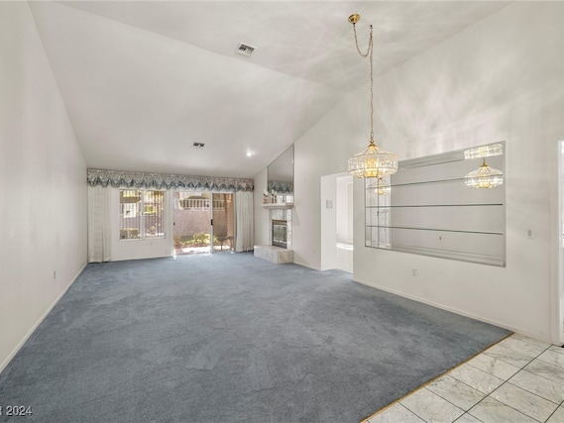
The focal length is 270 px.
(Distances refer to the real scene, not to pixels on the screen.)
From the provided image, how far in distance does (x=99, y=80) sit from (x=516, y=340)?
20.7 ft

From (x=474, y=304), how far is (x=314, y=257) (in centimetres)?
338

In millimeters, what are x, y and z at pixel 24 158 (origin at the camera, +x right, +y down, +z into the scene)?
(-2575, -526, 2824)

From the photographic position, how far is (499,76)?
3001 millimetres

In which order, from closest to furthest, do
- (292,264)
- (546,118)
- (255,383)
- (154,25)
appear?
1. (255,383)
2. (546,118)
3. (154,25)
4. (292,264)

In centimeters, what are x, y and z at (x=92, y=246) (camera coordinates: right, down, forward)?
(-496, 92, 733)

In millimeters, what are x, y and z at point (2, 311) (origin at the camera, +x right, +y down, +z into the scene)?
(-2297, 827, 2330)

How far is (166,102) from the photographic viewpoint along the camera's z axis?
15.8ft

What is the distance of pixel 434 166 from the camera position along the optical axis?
14.0ft

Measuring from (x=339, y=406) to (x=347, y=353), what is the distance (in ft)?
2.33

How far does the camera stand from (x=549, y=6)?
2.60 m

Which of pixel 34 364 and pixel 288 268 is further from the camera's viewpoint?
pixel 288 268

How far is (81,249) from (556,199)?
835 centimetres

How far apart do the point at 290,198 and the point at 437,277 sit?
13.7 feet

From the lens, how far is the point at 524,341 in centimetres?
267

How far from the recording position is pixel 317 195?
19.8 ft

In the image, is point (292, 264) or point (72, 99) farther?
point (292, 264)

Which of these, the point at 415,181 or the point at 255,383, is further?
the point at 415,181

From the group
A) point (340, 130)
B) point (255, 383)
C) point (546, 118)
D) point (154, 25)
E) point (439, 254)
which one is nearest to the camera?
point (255, 383)

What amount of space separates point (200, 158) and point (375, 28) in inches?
209

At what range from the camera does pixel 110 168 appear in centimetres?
751

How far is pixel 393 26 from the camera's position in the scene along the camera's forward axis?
319 centimetres

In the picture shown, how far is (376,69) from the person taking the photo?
13.9 ft
